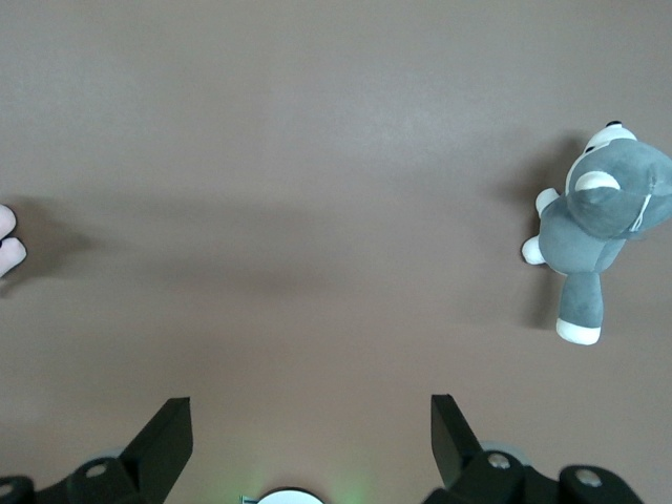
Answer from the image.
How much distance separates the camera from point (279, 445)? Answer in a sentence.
In this image, the depth of point (279, 445) is roughly 68.5 centimeters.
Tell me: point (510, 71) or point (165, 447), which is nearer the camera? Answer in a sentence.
In this photo, of point (510, 71) and point (165, 447), the one closer to the camera is point (165, 447).
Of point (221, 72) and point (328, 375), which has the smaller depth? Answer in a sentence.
Of point (221, 72) and point (328, 375), nearest the camera position is point (221, 72).
